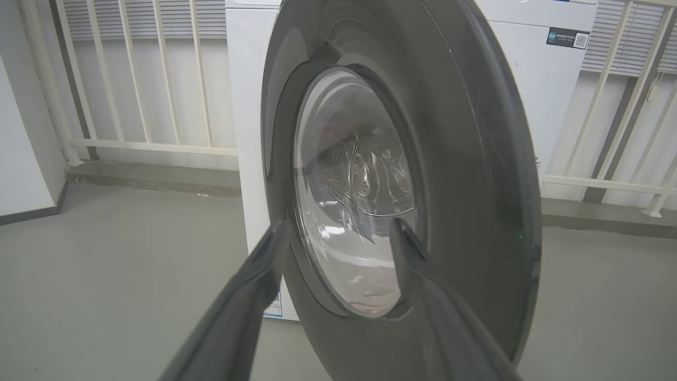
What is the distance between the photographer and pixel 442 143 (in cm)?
12.5

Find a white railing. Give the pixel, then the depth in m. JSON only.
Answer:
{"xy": [133, 80], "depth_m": 1.123}

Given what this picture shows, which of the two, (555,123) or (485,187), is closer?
(485,187)

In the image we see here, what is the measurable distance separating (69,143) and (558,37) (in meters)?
1.891

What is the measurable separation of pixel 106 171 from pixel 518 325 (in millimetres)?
1849

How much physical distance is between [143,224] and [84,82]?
0.754 m

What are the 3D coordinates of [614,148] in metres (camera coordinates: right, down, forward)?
(1.416, -0.197, 1.258)

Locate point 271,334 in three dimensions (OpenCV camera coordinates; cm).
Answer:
(-17.0, 37.7, 65.4)

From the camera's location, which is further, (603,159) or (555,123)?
(603,159)

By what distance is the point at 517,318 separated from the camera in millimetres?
106

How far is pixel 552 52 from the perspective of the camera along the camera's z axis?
1.309 feet

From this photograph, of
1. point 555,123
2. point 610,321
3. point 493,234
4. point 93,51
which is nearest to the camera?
point 493,234

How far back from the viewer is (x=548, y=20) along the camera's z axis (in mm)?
389

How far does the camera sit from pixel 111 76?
113.0 centimetres

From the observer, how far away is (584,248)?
1104mm

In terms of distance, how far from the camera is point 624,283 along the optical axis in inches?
34.67

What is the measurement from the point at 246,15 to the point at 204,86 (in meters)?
0.810

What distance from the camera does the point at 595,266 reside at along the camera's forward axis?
38.74 inches
